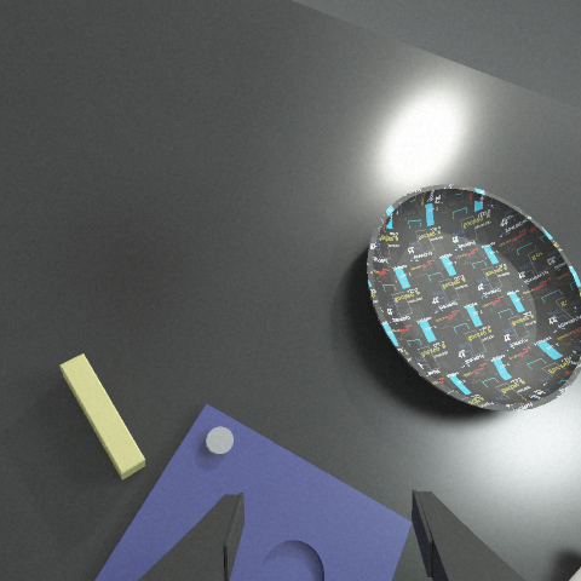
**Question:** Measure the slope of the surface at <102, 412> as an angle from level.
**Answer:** about 0°

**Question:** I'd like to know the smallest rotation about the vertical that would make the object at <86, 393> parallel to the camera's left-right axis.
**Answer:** about 56°

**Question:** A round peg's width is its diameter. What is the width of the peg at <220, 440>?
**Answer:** about 1.7 cm

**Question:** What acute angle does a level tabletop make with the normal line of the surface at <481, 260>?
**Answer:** about 90°

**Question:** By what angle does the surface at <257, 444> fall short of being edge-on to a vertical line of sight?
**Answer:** about 90°

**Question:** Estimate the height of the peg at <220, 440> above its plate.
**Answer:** about 0.6 cm

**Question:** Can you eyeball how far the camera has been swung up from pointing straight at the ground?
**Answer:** about 29°

